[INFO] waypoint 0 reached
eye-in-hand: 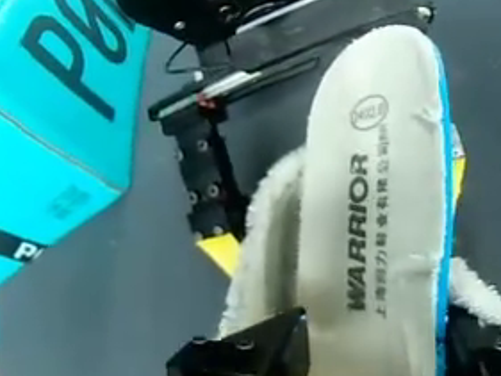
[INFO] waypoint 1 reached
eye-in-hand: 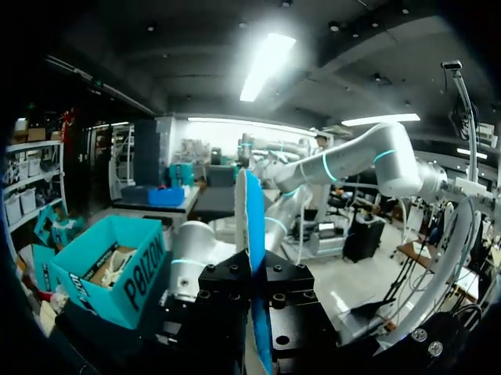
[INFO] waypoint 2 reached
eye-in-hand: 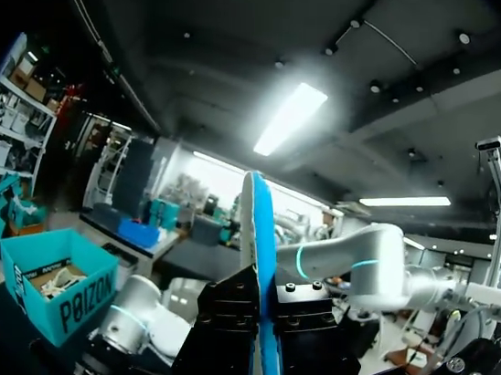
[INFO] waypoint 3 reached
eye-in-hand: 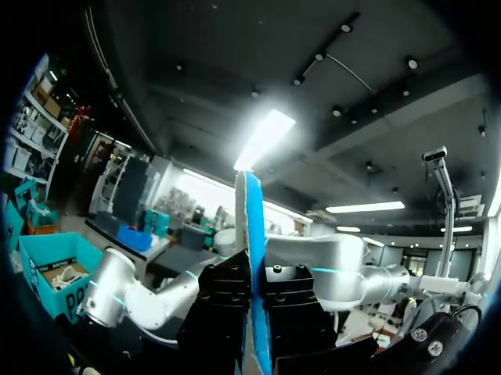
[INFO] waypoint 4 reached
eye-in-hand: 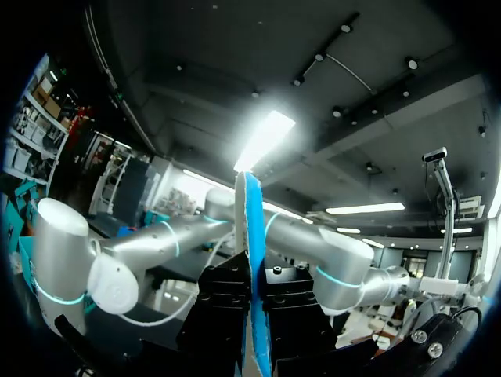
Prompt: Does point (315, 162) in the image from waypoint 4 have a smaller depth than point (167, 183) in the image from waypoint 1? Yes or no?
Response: No.

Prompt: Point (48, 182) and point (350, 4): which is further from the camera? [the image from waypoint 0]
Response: point (48, 182)

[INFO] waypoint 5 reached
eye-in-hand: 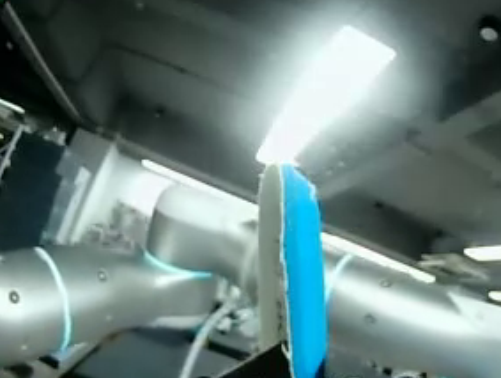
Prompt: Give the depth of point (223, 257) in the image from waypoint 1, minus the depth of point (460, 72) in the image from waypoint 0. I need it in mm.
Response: 184

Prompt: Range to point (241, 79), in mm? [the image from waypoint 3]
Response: 1988

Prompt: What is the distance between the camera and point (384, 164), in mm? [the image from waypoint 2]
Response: 2710

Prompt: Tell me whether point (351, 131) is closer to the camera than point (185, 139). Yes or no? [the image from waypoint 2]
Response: Yes.

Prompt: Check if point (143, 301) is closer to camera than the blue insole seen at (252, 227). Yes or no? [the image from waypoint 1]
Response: No.

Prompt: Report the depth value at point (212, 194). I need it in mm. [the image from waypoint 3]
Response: 5039

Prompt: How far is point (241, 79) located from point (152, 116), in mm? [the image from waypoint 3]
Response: 2671

